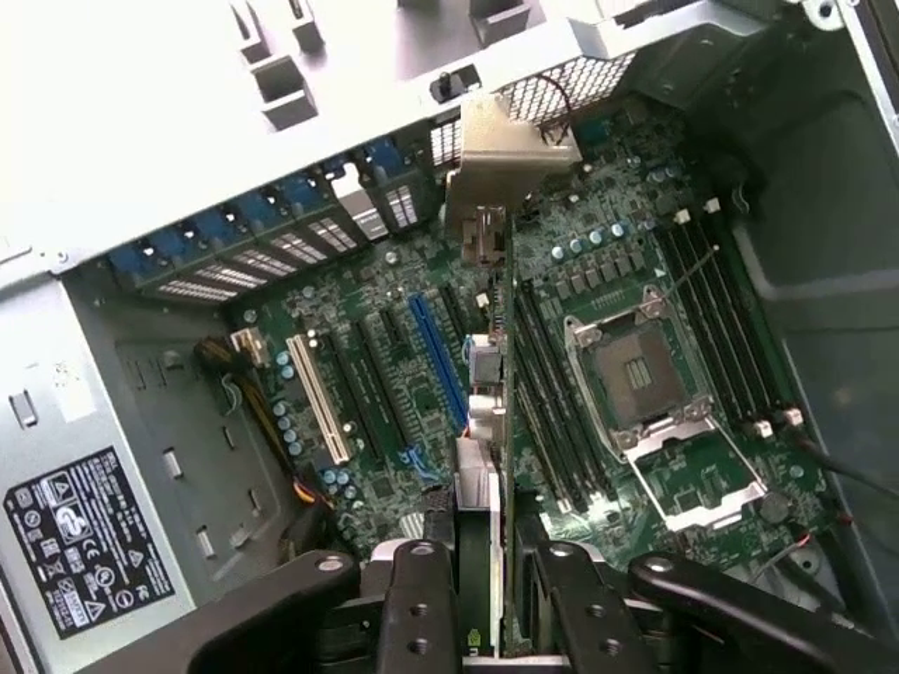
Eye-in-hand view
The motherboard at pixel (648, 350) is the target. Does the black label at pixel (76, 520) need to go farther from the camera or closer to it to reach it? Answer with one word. Farther.
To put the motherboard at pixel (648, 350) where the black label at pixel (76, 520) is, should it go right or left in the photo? Left.
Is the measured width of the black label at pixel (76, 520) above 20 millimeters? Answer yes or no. Yes.
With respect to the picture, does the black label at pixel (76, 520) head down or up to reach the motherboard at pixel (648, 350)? Up.
